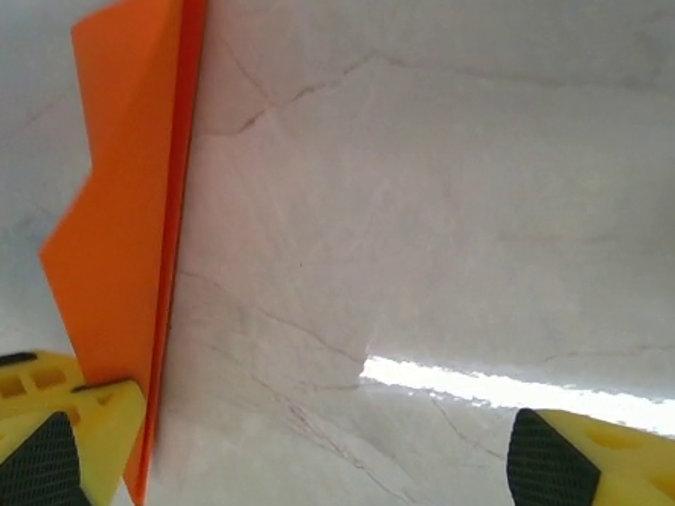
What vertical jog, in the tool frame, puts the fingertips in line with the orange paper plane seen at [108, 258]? down: 2.4 cm
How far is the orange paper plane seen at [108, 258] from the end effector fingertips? around 11.4 cm
